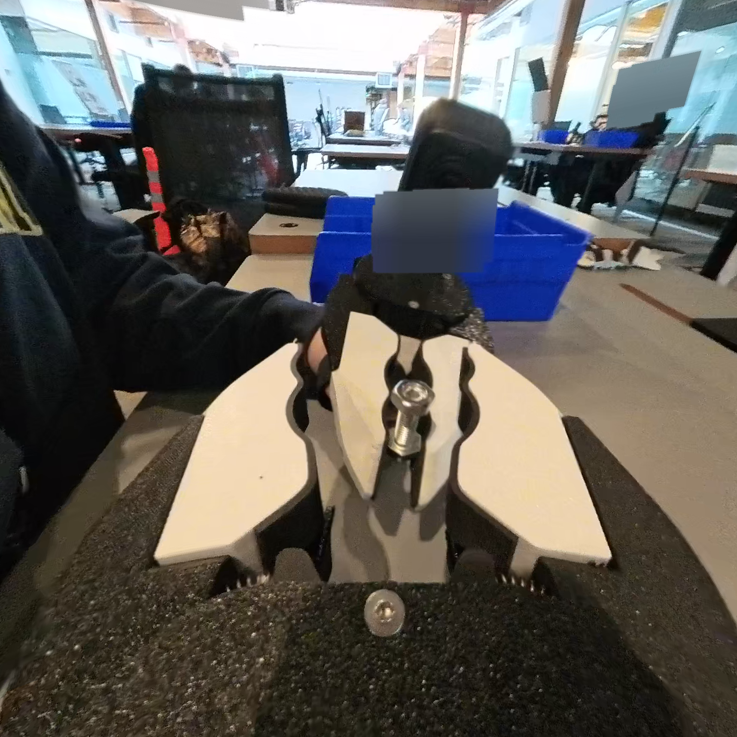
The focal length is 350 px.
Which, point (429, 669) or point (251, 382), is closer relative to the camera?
point (429, 669)

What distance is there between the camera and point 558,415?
0.087m

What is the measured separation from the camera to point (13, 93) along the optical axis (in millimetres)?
3973

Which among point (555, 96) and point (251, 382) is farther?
point (555, 96)

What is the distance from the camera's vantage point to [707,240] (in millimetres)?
3474

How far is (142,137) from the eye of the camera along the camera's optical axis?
2163 mm

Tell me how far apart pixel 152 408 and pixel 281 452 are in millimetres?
248

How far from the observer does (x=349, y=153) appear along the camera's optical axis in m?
2.520

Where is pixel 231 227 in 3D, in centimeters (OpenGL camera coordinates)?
(-40.9, 42.1, -107.5)

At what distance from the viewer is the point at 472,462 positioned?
2.95 inches

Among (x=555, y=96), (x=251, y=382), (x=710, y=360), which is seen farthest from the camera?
(x=555, y=96)

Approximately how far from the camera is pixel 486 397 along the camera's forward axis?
9.4cm

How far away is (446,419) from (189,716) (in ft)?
0.401

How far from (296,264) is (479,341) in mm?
443

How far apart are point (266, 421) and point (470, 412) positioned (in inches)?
2.15

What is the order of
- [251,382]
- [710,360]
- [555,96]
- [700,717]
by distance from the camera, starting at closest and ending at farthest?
[700,717], [251,382], [710,360], [555,96]

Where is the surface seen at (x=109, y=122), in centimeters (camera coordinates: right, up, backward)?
(-254.6, 242.4, -360.5)

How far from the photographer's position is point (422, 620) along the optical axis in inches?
1.83

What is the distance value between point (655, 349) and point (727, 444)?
144 mm

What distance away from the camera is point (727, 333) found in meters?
0.385

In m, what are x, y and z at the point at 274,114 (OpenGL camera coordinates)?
(-0.324, 0.882, -1.246)

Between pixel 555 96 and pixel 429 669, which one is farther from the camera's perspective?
pixel 555 96

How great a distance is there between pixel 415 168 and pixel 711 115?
5763 millimetres
